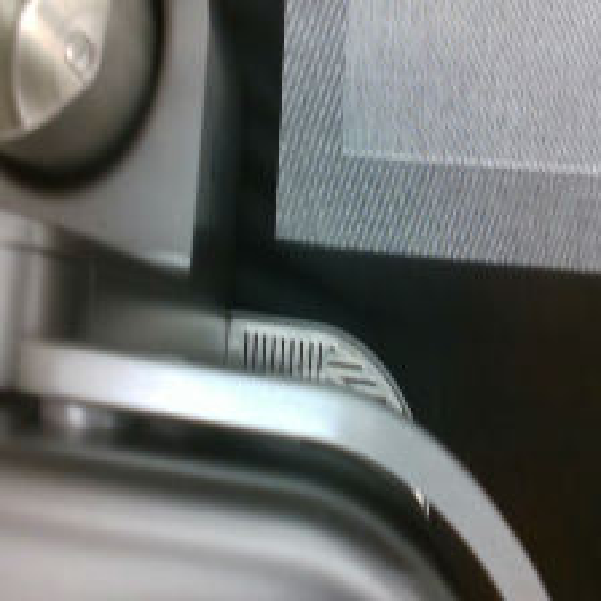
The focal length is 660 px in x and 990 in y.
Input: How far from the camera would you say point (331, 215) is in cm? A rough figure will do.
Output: approx. 42 centimeters
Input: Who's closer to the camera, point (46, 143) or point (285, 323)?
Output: point (46, 143)
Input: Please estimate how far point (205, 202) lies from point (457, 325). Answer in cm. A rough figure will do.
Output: approx. 18 centimeters
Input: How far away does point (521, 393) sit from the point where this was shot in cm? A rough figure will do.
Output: approx. 41 centimeters
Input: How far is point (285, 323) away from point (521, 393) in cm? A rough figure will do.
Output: approx. 15 centimeters
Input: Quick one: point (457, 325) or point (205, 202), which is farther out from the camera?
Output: point (457, 325)
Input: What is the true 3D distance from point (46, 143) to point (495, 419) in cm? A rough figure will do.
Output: approx. 28 centimeters
